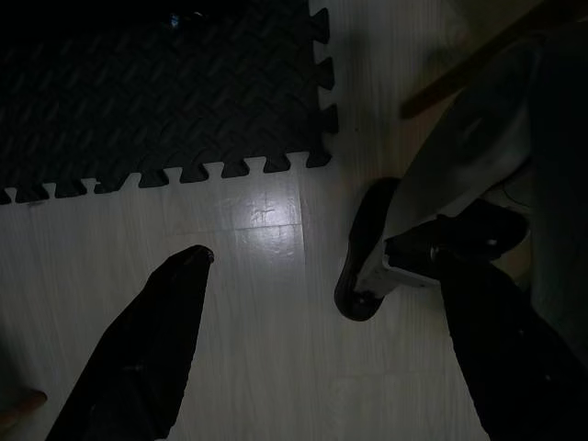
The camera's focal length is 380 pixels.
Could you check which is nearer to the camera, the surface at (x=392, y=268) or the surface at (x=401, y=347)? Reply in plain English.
Closer: the surface at (x=392, y=268)
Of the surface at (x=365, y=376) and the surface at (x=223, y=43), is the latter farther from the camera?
No.
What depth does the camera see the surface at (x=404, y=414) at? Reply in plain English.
Roughly 612 millimeters from the viewpoint.
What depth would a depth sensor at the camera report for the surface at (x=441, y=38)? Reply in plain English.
It's roughly 493 millimeters from the lens.
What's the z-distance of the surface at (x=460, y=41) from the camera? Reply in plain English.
The surface at (x=460, y=41) sits about 493 millimeters away.
